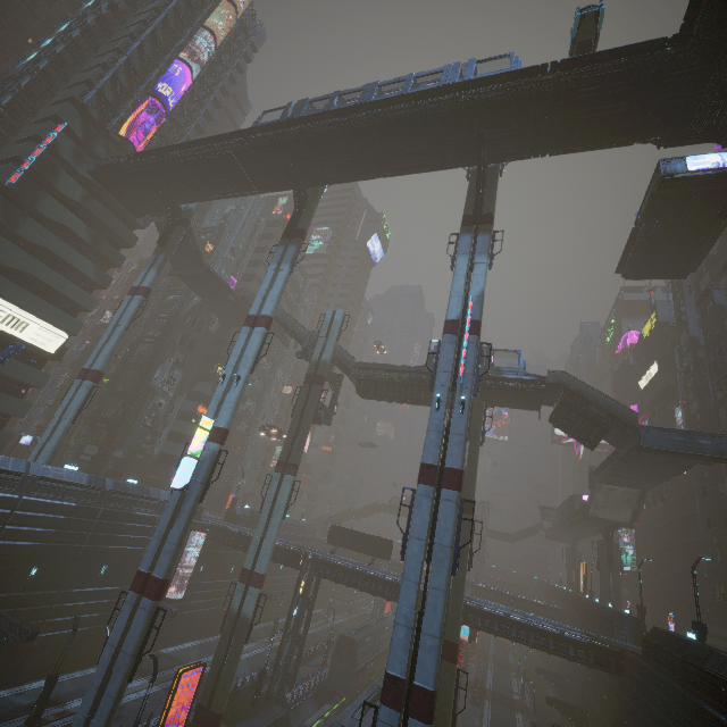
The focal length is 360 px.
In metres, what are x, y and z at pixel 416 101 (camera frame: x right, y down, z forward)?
(3.58, -17.74, 24.62)

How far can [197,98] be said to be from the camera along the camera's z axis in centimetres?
4641

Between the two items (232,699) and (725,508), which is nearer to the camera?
(232,699)

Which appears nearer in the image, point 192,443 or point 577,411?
point 192,443

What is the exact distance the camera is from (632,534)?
190ft

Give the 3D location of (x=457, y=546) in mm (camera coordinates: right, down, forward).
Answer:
(4423, 8659, 17156)

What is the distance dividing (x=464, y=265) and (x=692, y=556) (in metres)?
44.2

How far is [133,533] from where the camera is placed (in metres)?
32.5

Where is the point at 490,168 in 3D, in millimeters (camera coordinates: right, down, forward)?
(9669, -14872, 27750)

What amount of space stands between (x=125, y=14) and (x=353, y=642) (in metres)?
80.1

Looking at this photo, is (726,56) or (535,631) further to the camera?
(535,631)

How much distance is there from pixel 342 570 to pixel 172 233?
38.1 m

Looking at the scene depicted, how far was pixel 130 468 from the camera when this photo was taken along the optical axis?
45.1 metres

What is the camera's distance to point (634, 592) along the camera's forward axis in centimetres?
5972

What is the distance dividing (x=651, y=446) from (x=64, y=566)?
147ft

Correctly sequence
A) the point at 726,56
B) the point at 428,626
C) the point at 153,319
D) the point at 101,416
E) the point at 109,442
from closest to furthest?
the point at 428,626 < the point at 726,56 < the point at 109,442 < the point at 101,416 < the point at 153,319

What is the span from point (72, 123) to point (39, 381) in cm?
2559

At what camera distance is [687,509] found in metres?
42.5

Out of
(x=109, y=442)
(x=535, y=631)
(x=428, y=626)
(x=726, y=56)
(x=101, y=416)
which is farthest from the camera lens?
(x=101, y=416)

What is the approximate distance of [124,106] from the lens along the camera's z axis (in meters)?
38.5

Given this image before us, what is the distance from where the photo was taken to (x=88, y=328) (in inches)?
2226

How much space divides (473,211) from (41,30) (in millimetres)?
75211

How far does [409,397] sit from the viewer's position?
3600cm
